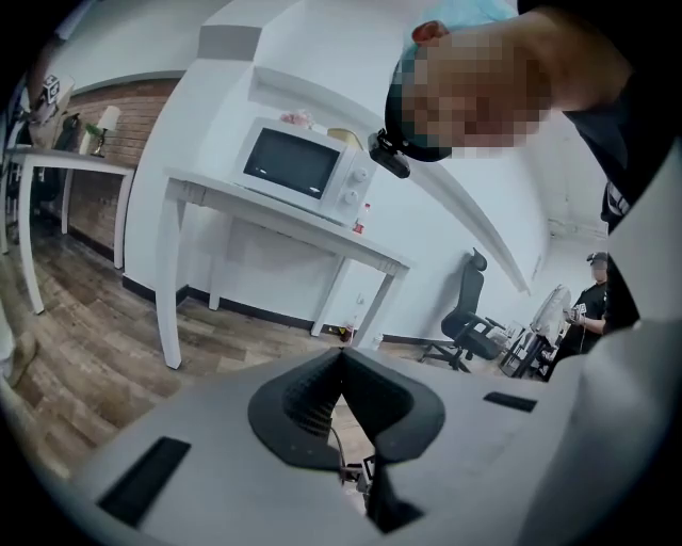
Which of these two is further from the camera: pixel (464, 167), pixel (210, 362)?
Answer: pixel (464, 167)
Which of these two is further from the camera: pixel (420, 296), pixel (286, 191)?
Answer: pixel (420, 296)
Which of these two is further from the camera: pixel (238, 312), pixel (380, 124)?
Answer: pixel (238, 312)
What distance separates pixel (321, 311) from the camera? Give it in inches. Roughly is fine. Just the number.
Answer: 43
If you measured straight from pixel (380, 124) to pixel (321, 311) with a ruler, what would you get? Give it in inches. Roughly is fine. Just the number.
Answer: 50
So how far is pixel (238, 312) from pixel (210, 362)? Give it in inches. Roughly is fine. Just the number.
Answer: 17
